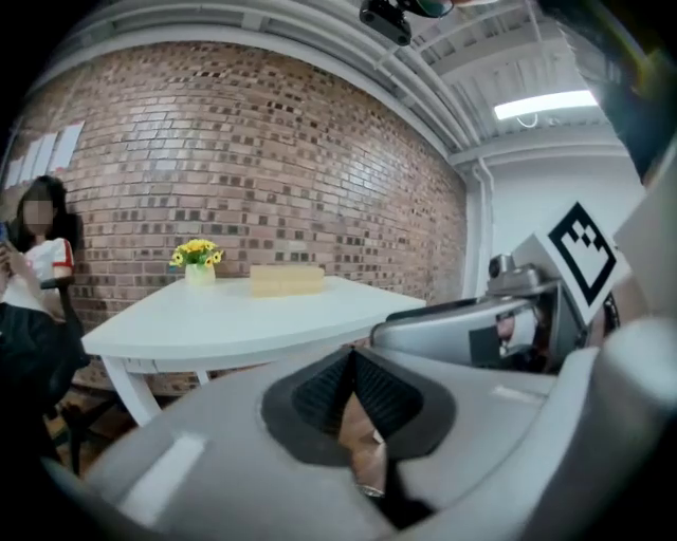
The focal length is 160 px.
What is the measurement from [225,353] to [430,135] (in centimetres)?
238.0

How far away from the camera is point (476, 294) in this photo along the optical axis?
6.255 feet

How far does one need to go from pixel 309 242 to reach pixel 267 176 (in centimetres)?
39.0

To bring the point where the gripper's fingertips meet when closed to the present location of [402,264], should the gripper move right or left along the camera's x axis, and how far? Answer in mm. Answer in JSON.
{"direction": "right", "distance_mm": 470}

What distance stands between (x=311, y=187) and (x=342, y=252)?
399 mm

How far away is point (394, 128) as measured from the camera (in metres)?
1.078

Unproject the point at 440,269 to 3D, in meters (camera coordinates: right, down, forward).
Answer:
(1.109, 0.022, 1.663)

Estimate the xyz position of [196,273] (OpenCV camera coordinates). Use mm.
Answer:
(-499, 17, 425)

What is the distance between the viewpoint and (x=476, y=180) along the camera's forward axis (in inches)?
77.91

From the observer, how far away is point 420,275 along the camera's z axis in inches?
56.18

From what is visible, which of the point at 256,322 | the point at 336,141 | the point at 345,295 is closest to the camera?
the point at 256,322

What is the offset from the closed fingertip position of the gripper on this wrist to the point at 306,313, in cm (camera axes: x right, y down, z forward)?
(-8.6, 4.1, 20.9)

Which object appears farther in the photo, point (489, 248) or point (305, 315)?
point (489, 248)

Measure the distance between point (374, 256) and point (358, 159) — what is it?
663 millimetres

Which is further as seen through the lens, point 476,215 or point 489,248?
point 476,215

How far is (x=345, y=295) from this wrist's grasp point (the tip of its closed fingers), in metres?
0.385

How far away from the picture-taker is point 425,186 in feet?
4.503

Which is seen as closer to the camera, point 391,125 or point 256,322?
point 256,322

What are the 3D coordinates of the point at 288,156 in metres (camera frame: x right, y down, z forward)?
(-0.284, -0.571, 0.695)

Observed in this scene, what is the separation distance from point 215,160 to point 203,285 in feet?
1.845

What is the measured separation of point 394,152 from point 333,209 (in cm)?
79.7

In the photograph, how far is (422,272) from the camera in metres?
1.439

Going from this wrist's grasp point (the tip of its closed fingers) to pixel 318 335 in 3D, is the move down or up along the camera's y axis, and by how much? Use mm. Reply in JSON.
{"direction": "down", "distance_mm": 60}

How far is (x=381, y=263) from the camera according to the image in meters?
1.116

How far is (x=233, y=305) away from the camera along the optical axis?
0.310 metres

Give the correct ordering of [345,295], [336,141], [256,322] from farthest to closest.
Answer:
[336,141]
[345,295]
[256,322]

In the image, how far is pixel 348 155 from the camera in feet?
2.888
